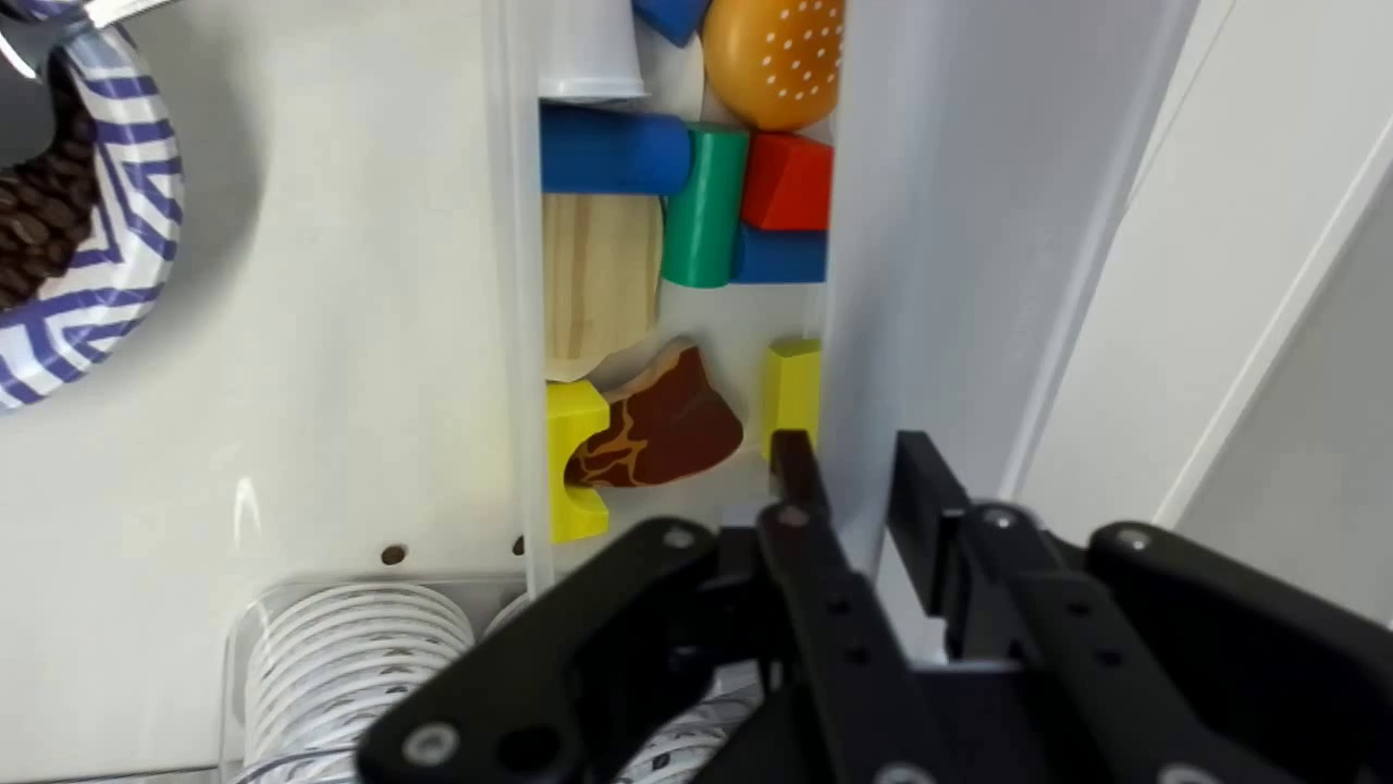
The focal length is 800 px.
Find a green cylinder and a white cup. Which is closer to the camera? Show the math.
Green cylinder: pixel (703, 208), depth ≈ 30.2 cm
White cup: pixel (588, 52), depth ≈ 26.3 cm
Depths: 26.3 < 30.2
Closer to the camera: white cup
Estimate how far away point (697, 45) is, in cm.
28.7
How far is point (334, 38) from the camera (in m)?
0.25
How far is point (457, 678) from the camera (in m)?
0.09
